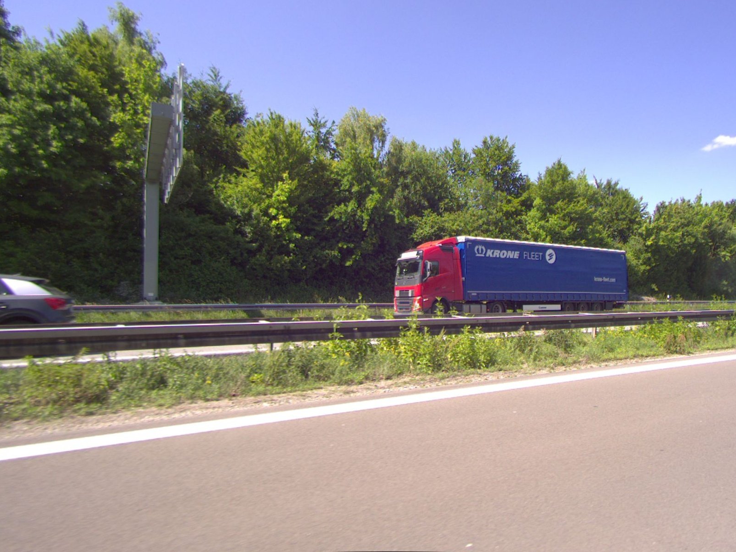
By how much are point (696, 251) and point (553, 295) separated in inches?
1544

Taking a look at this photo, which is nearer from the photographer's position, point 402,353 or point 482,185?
point 402,353

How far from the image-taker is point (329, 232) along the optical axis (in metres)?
31.6

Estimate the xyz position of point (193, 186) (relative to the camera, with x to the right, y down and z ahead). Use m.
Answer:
(-11.41, -5.65, 30.41)

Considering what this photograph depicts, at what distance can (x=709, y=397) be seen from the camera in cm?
569

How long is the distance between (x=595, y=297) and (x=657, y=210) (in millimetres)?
28996

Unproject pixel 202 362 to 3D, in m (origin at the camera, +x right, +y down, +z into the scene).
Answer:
(-2.40, 1.21, 6.74)

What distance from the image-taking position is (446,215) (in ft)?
125

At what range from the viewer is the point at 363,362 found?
7.23 m

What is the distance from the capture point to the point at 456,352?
787 centimetres

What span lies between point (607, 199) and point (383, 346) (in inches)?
2200

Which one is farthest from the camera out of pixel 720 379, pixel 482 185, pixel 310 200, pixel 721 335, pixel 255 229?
pixel 482 185

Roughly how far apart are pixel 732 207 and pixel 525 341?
7958cm

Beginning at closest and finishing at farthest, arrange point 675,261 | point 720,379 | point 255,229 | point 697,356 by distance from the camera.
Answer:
1. point 720,379
2. point 697,356
3. point 255,229
4. point 675,261

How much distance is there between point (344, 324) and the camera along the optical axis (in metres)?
7.49

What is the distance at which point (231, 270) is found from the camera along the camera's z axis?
28.3 m

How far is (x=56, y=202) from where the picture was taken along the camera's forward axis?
25779 mm

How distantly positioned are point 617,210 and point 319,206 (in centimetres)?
4023

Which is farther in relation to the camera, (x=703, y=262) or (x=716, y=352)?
(x=703, y=262)

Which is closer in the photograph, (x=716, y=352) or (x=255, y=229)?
(x=716, y=352)

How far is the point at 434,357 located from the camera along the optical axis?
771 cm

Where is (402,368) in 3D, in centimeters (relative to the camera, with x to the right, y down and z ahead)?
(56, 140, 714)

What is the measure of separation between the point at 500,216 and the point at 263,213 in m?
19.6
